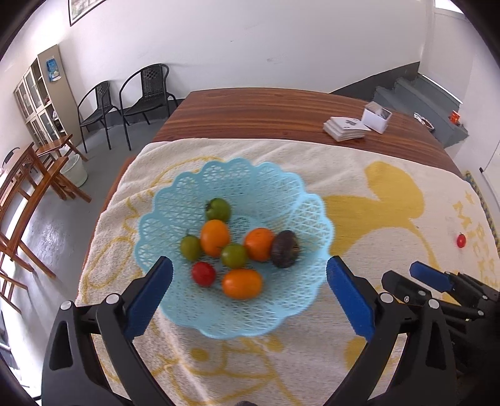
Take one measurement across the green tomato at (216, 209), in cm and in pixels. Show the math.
Actual size ≈ 3.3 cm
Edges: (205, 208), (231, 211)
Size in pixels = √((231 - 205)² + (211 - 208)²) = 26 px
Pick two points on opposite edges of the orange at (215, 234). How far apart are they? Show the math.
Actual size ≈ 4.0 cm
Edges: (203, 251), (224, 223)
Size in pixels = √((224 - 203)² + (251 - 223)²) = 35 px
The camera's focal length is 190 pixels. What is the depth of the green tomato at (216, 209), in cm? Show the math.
Distance = focal length × actual size / size in pixels = 190 × 3.3 / 26 = 24.1 cm
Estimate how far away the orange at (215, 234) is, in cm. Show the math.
Distance = focal length × actual size / size in pixels = 190 × 4.0 / 35 = 21.7 cm
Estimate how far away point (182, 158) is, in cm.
34.8
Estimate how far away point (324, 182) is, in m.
0.293
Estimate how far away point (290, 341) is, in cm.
16.1
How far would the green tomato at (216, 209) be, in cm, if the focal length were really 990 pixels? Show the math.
Distance = focal length × actual size / size in pixels = 990 × 3.3 / 26 = 125.7 cm
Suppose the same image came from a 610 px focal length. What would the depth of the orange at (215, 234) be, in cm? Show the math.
Distance = focal length × actual size / size in pixels = 610 × 4.0 / 35 = 69.7 cm
